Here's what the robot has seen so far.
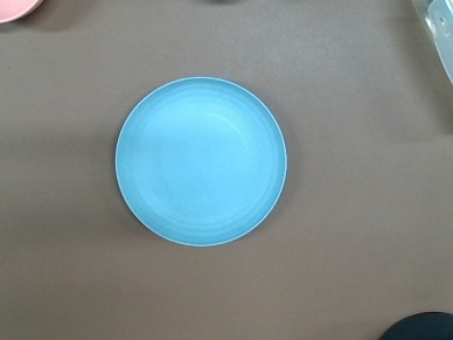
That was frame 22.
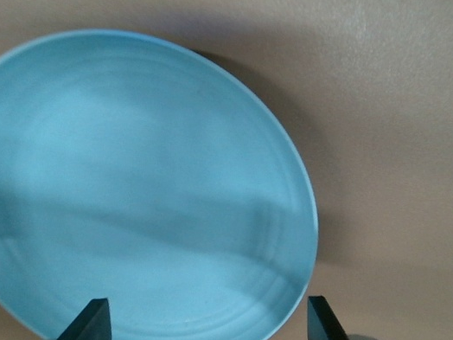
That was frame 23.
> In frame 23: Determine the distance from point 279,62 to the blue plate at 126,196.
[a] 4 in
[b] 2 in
[a]
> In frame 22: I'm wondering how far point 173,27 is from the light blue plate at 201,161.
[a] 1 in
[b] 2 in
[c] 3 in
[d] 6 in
[d]
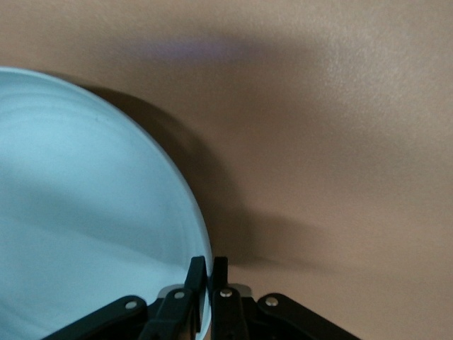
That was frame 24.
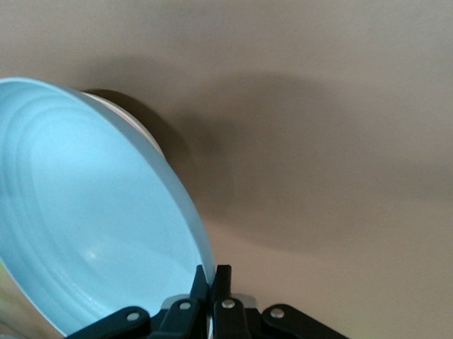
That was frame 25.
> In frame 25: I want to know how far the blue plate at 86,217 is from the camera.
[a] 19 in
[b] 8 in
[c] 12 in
[b]
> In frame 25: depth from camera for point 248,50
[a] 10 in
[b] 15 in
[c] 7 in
[a]
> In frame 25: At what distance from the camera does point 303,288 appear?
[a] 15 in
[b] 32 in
[a]
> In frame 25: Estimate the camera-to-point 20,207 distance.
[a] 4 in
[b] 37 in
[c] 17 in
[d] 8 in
[d]
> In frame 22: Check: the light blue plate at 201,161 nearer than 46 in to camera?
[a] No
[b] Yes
[b]
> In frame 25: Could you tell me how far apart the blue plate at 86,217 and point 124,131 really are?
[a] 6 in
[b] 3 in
[b]
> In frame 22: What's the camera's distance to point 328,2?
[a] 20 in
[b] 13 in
[a]
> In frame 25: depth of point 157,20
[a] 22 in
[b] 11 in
[b]
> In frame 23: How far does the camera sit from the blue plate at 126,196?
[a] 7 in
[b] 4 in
[a]
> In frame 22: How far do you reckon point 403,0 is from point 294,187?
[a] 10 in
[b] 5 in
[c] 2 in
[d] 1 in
[a]
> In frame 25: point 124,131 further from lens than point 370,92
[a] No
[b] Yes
[a]
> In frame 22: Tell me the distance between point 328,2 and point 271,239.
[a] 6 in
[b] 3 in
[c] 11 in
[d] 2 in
[c]
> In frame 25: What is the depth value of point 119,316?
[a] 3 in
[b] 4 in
[b]
